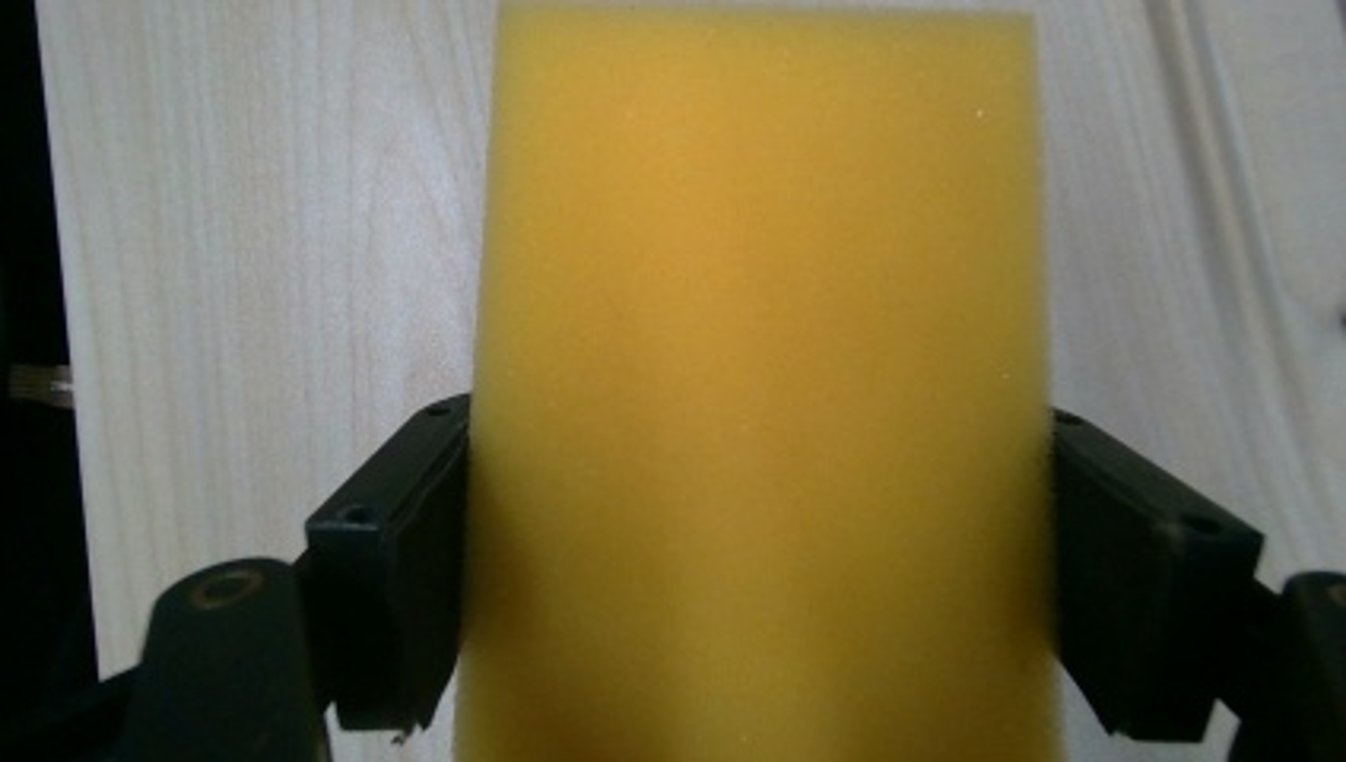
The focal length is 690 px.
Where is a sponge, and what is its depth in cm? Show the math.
Pixel: (763, 319)
Endpoints: (477, 382), (1042, 382)
Apparent size = 1042 - 477 = 565 px
Actual size ≈ 5.9 cm
Distance from the camera = focal length · actual size / apparent size = 690 · 5.9 / 565 = 7.2 cm
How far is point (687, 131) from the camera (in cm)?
7.2
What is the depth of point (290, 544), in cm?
12.9
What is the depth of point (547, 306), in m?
0.071
